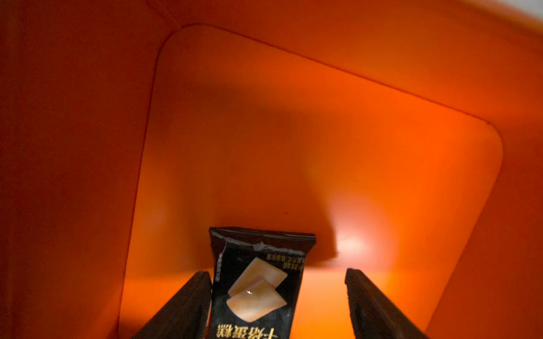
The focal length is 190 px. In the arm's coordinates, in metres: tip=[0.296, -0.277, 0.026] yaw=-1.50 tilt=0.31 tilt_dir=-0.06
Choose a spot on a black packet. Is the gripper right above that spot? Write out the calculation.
Black packet: pixel (258, 282)
Where the gripper would land: (274, 278)
Gap right in the picture ≈ -0.008 m
Gap up in the picture ≈ 0.003 m
Picture right, in the arm's axes = (cos(yaw), sin(yaw)) = (cos(-1.50), sin(-1.50)) = (0.071, -0.997)
Picture up, in the arm's axes = (-sin(yaw), cos(yaw)) = (0.997, 0.071)
Move = gap right · picture right + gap up · picture up = -0.008 · (0.071, -0.997) + 0.003 · (0.997, 0.071) = (0.002, 0.008) m
Target = tip + move = (0.296, -0.277) + (0.002, 0.008) = (0.298, -0.269) m
Distance to move = √(0.002² + 0.008²) = 0.008 m
Lined up (within 0.02 m)? 0.008 < 0.02, so yes
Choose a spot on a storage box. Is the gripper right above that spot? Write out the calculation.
Storage box: pixel (264, 132)
Where the gripper would land: (274, 278)
Gap right in the picture ≈ -0.005 m
Gap up in the picture ≈ 0.068 m
Picture right, in the arm's axes = (cos(yaw), sin(yaw)) = (cos(-1.50), sin(-1.50)) = (0.071, -0.997)
Picture up, in the arm's axes = (-sin(yaw), cos(yaw)) = (0.997, 0.071)
Move = gap right · picture right + gap up · picture up = -0.005 · (0.071, -0.997) + 0.068 · (0.997, 0.071) = (0.067, 0.010) m
Target = tip + move = (0.296, -0.277) + (0.067, 0.010) = (0.363, -0.267) m
Distance to move = √(0.067² + 0.010²) = 0.068 m
Lined up (within 0.02 m)? 0.068 ≥ 0.02, so no
